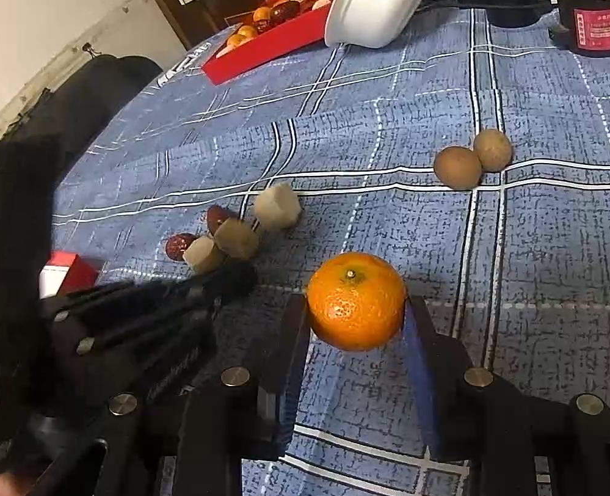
If I'm looking through this camera, how far away is point (301, 62)? Reply in plain English.
=> Along the camera's viewing axis, point (301, 62) is 15.7 in out.
Depth reading at point (540, 402)? Reply in plain English.
=> Along the camera's viewing axis, point (540, 402) is 2.6 in out.
Of the two, point (549, 350) and point (319, 150), which is closest to the camera? Reply in plain English.
=> Weighing point (549, 350) against point (319, 150) for camera distance, the nearer is point (549, 350).
